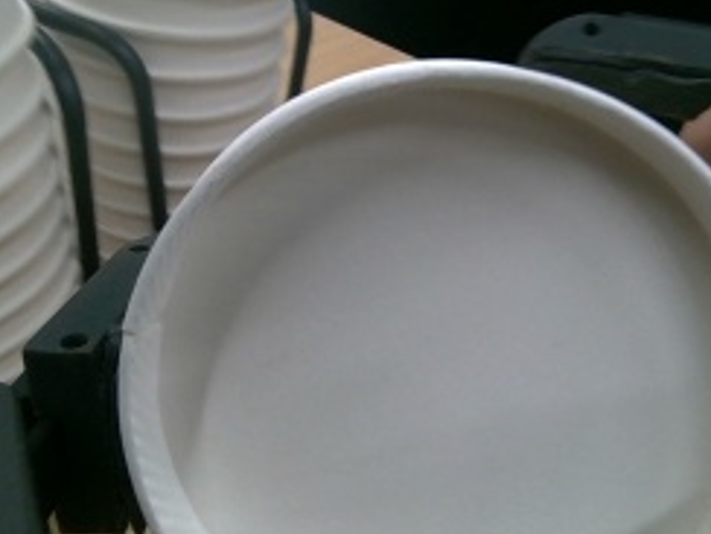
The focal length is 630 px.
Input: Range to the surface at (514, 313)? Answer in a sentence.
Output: The distance between the lens and the surface at (514, 313) is 8cm.
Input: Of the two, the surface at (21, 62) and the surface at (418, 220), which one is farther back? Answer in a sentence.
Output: Depth comparison of the surface at (21, 62) and the surface at (418, 220): the farther is the surface at (21, 62).
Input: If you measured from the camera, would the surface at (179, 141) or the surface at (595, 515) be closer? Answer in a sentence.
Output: Comparing the surface at (179, 141) and the surface at (595, 515), the smaller distance from the camera belongs to the surface at (595, 515).
